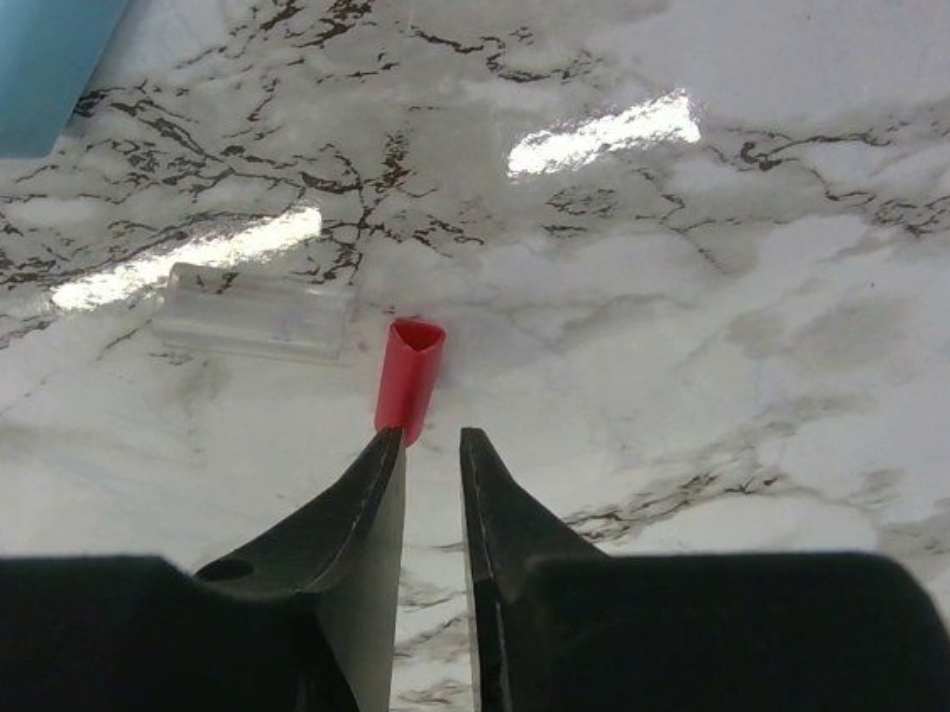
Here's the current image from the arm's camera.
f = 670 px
- For avoiding the light blue cap near (16,41), which lateral direction is correct for the gripper?
- right
- Which way must the light blue cap near (16,41) move to reach the red cap near (409,379), left or right?
- right
- Hey, in this wrist-cam shot, is the red cap near (409,379) down or up from the light blue cap near (16,41)?
- down
- which direction in depth does the red cap near (409,379) travel to get to the light blue cap near (16,41): farther from the camera or closer to it?
- closer
